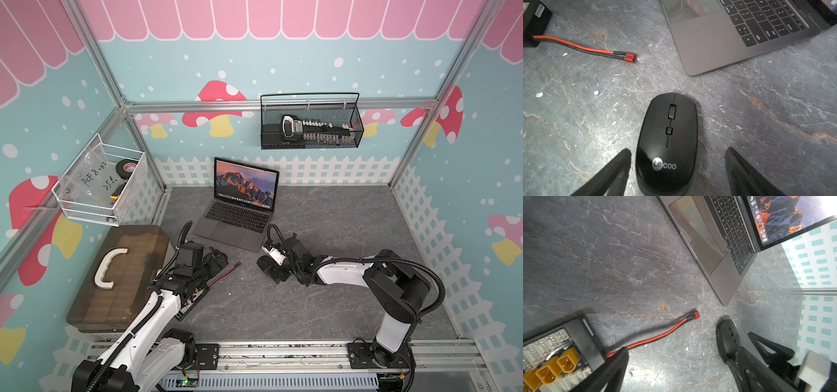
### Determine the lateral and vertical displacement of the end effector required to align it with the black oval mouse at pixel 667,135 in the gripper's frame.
left by 1.0 centimetres, then up by 0.8 centimetres

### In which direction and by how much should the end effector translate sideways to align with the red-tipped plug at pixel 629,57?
left by 6.7 centimetres

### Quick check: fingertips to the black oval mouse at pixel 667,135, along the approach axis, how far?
1.5 centimetres

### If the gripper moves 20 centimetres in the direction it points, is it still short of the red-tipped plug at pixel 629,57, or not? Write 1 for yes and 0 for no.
0

